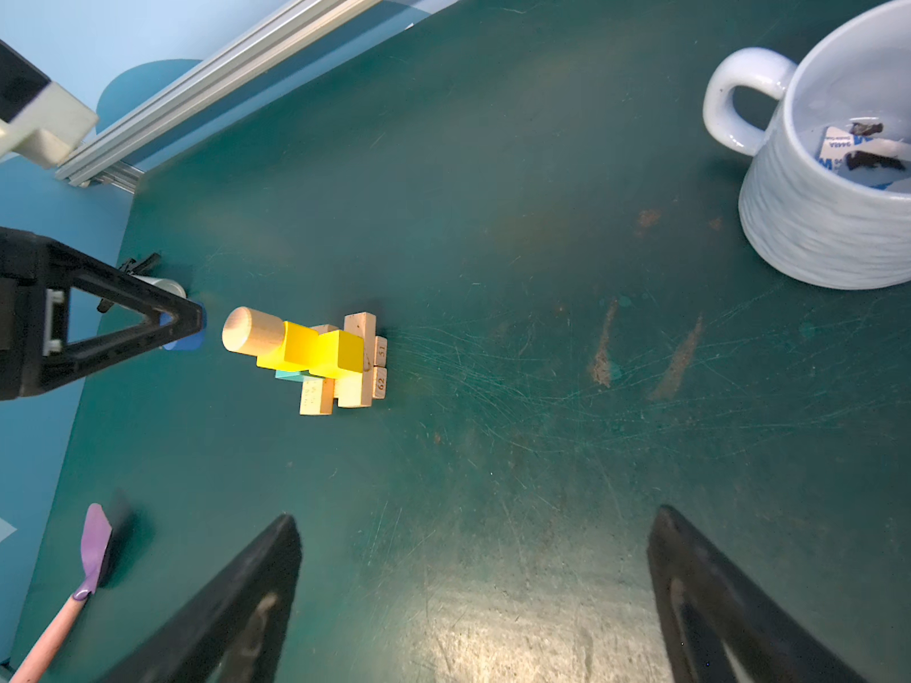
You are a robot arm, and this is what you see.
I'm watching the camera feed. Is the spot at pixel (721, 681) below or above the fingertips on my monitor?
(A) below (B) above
(A) below
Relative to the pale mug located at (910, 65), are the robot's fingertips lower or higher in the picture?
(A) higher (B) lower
(B) lower
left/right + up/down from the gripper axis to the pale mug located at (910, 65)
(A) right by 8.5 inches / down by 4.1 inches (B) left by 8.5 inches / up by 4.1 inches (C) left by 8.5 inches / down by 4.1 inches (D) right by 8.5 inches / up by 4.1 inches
(D) right by 8.5 inches / up by 4.1 inches
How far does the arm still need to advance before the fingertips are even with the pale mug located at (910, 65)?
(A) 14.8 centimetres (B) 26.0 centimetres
(A) 14.8 centimetres
